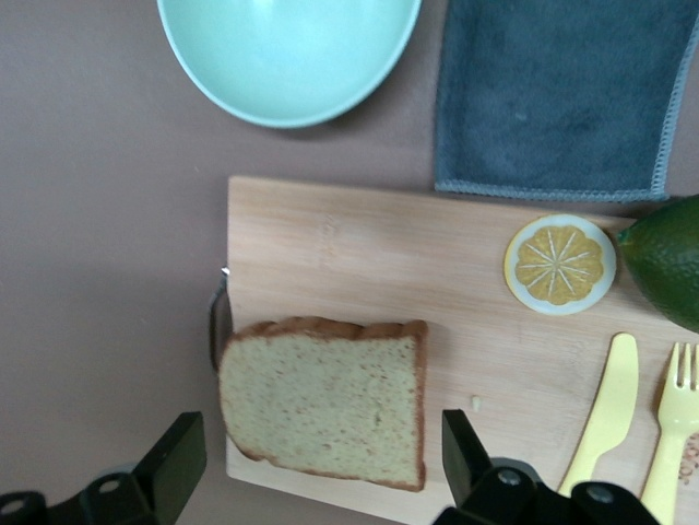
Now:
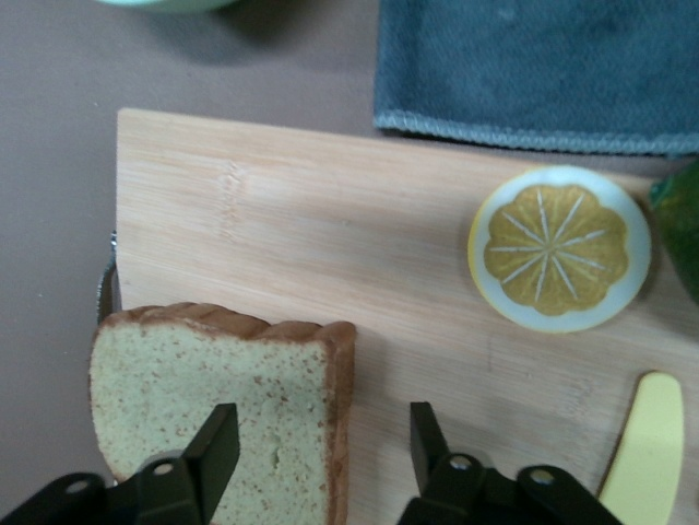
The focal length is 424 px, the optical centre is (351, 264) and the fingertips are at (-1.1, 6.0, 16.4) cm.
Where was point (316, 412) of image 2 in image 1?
[408, 383]
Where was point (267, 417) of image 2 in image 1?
[371, 391]
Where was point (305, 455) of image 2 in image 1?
[400, 413]
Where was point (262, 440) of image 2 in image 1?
[367, 407]
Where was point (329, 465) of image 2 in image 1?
[418, 417]
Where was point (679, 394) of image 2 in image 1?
[635, 344]
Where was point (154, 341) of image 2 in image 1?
[278, 348]
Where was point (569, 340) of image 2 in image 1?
[570, 319]
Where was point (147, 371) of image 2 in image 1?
[272, 370]
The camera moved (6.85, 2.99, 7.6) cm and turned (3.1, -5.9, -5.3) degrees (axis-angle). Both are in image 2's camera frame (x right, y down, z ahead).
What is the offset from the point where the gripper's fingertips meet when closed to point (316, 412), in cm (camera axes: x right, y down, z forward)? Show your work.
Match in image 1: (408, 383)
Lens distortion: small
Corrected for the turn = (408, 383) rotated by (-3.1, 5.9, 5.3) degrees = (442, 418)
Shift in x = 442 − 316 = 126 px
Pixels from centre = 442 − 351 = 91 px
Depth = (focal length × move right − pixels from centre × move ahead) / shift = (424 × 6.85 − 91 × 7.6) / 126 = (2904.4 − 691.6) / 126 = 2212.8 / 126 = 17.6 cm
Right of the camera = (x − centre x) × depth / focal length = (316 − 351) × 17.6 / 424 = -1.5 cm
Down from the camera = (y − centre y) × depth / focal length = (412 − 264) × 17.6 / 424 = 6.1 cm
Offset = (right, down, depth) − fingertips = (-1.5, 6.1, 17.6) − (-1.1, 6.0, 16.4) = (-0.4, 0.1, 1.2) cm
Between the fingers? maybe
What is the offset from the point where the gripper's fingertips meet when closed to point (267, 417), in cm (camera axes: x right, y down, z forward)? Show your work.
Match in image 1: (371, 391)
Lens distortion: small
Corrected for the turn = (371, 391) rotated by (-3.1, 5.9, 5.3) degrees = (403, 421)
Shift in x = 403 − 267 = 136 px
Pixels from centre = 403 − 351 = 52 px
Depth = (focal length × move right − pixels from centre × move ahead) / shift = (424 × 6.85 − 52 × 7.6) / 136 = (2904.4 − 395.2) / 136 = 2509.2 / 136 = 18.4 cm
Right of the camera = (x − centre x) × depth / focal length = (267 − 351) × 18.4 / 424 = -3.6 cm
Down from the camera = (y − centre y) × depth / focal length = (417 − 264) × 18.4 / 424 = 6.6 cm
Offset = (right, down, depth) − fingertips = (-3.6, 6.6, 18.4) − (-1.1, 6.0, 16.4) = (-2.5, 0.6, 2.0) cm
Between the fingers? no
